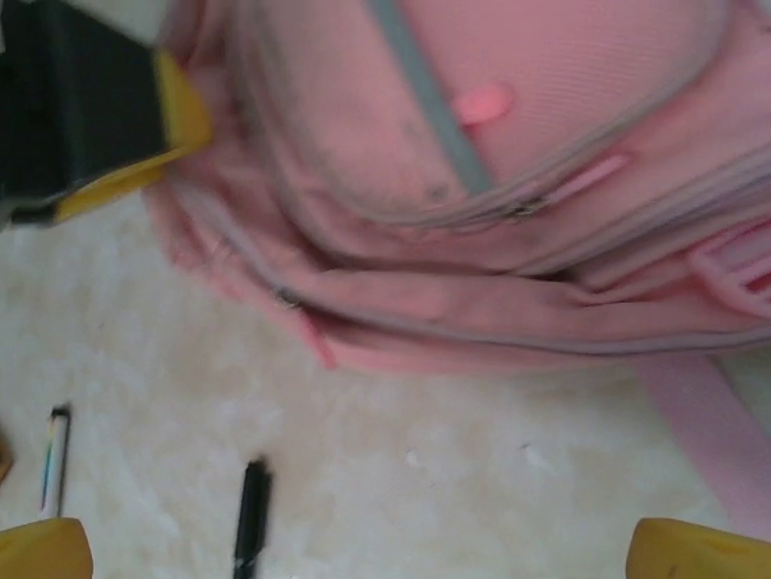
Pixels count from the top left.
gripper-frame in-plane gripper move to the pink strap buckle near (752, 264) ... right 0.12 meters, up 0.02 meters
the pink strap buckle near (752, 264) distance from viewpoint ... 0.17 meters
